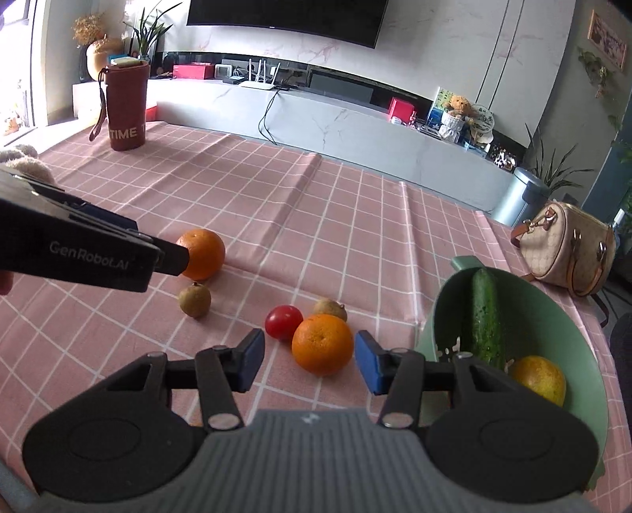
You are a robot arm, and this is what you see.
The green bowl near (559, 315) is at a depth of 20.0 cm.
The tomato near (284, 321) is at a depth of 21.1 cm.
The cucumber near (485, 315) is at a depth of 18.6 cm.
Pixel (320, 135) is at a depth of 154.1 cm.
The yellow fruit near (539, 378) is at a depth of 16.9 cm.
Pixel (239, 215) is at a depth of 33.1 cm.
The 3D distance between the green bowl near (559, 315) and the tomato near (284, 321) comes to 25.1 cm.
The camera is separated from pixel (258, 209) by 34.8 cm.
